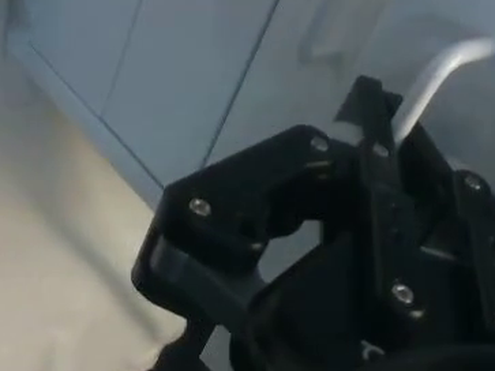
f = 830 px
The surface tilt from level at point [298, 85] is 89°.
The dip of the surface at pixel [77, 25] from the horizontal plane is 88°.
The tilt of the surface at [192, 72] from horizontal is 88°.
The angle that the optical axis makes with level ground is 26°.
